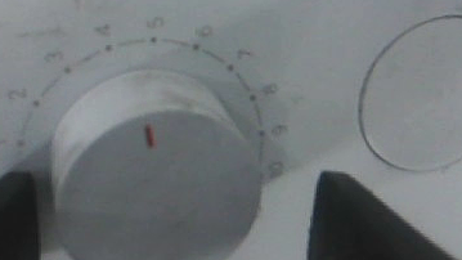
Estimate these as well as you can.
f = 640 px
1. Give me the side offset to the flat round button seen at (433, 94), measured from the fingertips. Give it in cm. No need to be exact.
right 6 cm
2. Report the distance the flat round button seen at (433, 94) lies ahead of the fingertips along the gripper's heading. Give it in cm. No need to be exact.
2 cm
